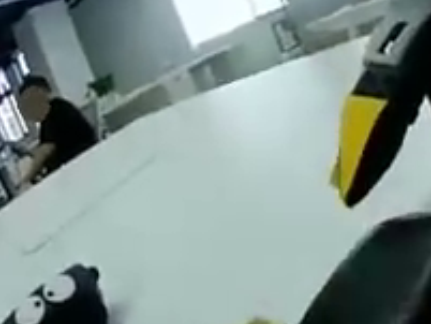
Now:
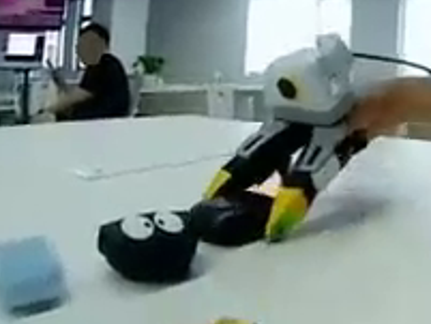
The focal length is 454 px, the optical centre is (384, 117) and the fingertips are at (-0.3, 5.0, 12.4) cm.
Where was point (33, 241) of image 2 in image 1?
out of view
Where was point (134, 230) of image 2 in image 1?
[27, 318]
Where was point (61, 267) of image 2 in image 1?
out of view
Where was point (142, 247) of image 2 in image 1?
out of view
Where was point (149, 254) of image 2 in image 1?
out of view
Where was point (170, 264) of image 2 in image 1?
out of view
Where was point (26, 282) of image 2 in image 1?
out of view
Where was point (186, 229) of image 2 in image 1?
[79, 289]
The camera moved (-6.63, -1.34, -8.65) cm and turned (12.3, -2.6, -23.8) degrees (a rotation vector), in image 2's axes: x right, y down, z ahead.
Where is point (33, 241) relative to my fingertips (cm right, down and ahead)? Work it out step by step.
In image 1: out of view, so can't triangulate
Depth ~ 20.7 cm
Right of the camera ~ -21.3 cm
Down from the camera ~ 7.5 cm
From the fingertips = (right, down, depth) - fingertips = (-21.3, 7.5, 20.7) - (-0.3, 5.0, 12.4) = (-21.0, 2.5, 8.3) cm
Would the fingertips close on that exact spot? no
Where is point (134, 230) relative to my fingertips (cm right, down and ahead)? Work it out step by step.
In image 1: (27, 318)
Lens distortion: too large to triangulate
Depth ~ 25.1 cm
Right of the camera ~ -15.9 cm
Down from the camera ~ 7.2 cm
From the fingertips = (right, down, depth) - fingertips = (-15.9, 7.2, 25.1) - (-0.3, 5.0, 12.4) = (-15.6, 2.2, 12.7) cm
Would the fingertips close on that exact spot? no
